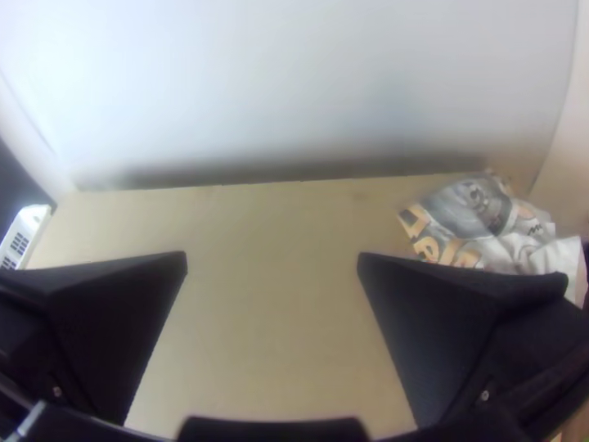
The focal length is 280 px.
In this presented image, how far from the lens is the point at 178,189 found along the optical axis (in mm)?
574

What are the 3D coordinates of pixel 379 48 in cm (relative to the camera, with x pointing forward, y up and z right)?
(44.7, 32.2, 17.1)

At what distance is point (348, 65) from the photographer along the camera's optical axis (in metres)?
0.49

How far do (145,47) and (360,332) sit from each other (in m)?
0.70

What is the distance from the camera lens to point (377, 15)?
1.288ft

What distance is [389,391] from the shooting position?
0.903 feet

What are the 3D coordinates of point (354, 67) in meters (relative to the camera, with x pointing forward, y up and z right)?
(0.490, 0.300, 0.125)

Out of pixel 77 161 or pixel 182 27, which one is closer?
pixel 182 27

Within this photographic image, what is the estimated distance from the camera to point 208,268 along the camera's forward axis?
1.428ft

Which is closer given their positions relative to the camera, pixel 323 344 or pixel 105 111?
pixel 323 344

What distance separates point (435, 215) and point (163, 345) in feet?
1.42

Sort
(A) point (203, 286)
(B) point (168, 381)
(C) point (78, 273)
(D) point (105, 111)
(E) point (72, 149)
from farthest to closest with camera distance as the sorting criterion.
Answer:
(E) point (72, 149)
(D) point (105, 111)
(A) point (203, 286)
(B) point (168, 381)
(C) point (78, 273)

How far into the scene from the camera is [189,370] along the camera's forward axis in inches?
13.18

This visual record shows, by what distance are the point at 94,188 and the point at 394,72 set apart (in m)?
1.27

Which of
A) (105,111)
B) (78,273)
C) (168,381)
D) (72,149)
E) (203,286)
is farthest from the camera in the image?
(72,149)

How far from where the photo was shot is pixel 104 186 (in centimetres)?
101.2

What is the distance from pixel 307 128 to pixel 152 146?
489mm

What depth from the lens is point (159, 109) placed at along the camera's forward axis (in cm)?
64.1

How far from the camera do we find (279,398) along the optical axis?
29.8cm

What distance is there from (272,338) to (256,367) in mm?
46

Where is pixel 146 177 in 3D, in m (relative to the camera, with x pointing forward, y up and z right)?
(0.896, 0.146, -0.529)

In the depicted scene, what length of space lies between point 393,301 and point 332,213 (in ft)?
1.22

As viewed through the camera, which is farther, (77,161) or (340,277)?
(77,161)
